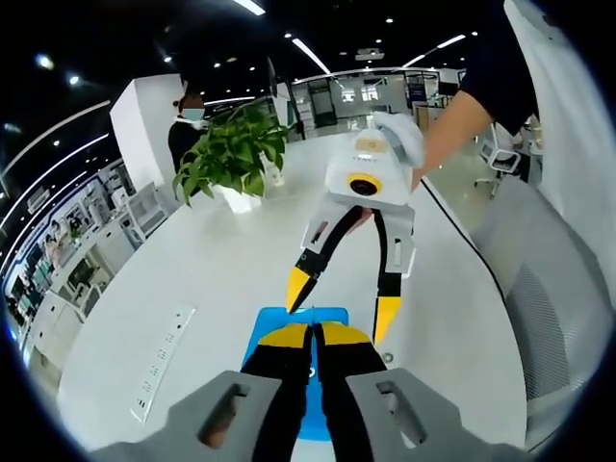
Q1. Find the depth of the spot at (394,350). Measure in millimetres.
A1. The spot at (394,350) sits about 219 millimetres away.

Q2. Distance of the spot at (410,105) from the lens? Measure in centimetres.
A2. Roughly 463.2 centimetres from the viewpoint.

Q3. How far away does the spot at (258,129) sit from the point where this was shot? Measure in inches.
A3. Estimated at 21.2 inches.

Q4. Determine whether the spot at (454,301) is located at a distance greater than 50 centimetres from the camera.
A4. Nope.

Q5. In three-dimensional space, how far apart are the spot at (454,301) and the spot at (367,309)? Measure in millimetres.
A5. It comes to 143 millimetres.

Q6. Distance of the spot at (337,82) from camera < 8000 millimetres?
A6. Yep.

